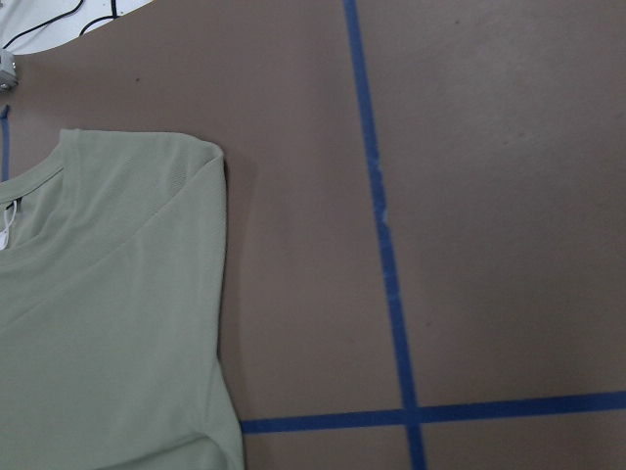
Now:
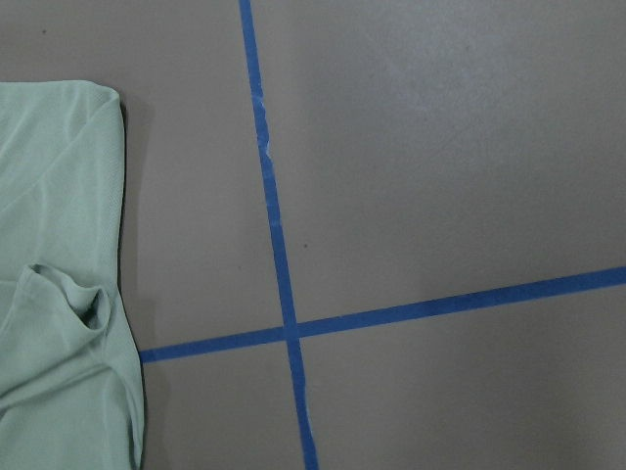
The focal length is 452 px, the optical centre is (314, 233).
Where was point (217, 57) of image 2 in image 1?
[326, 118]
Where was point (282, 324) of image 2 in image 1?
[400, 407]
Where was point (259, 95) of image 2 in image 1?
[375, 158]
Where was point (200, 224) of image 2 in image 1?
[308, 292]
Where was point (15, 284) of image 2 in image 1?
[107, 340]
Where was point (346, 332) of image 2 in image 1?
[476, 422]
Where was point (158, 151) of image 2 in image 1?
[262, 212]
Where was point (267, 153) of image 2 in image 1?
[384, 220]
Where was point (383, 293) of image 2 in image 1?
[519, 382]
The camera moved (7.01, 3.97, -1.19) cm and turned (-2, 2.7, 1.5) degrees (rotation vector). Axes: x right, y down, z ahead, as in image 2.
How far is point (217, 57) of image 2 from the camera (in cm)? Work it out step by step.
Match in image 1: (326, 118)
Lens distortion: small
Corrected for the turn = (326, 118) rotated by (2, -2.7, -1.5) degrees = (301, 101)
Disparity in x = 301 - 217 = 84 px
Pixels from centre = 301 - 314 = -13 px
Depth = (focal length * move right - pixels from centre * move ahead) / disparity = (452 * 7.01 - (-13) * (-1.19)) / 84 = (3168.52 - 15.47) / 84 = 3153.05 / 84 = 37.5 cm
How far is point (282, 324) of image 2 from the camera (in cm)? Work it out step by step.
Match in image 1: (400, 407)
Lens distortion: small
Corrected for the turn = (400, 407) rotated by (2, -2.7, -1.5) degrees = (381, 386)
Disparity in x = 381 - 282 = 99 px
Pixels from centre = 381 - 314 = 67 px
Depth = (focal length * move right - pixels from centre * move ahead) / disparity = (452 * 7.01 - 67 * (-1.19)) / 99 = (3168.52 - (-79.73)) / 99 = 3248.25 / 99 = 32.8 cm
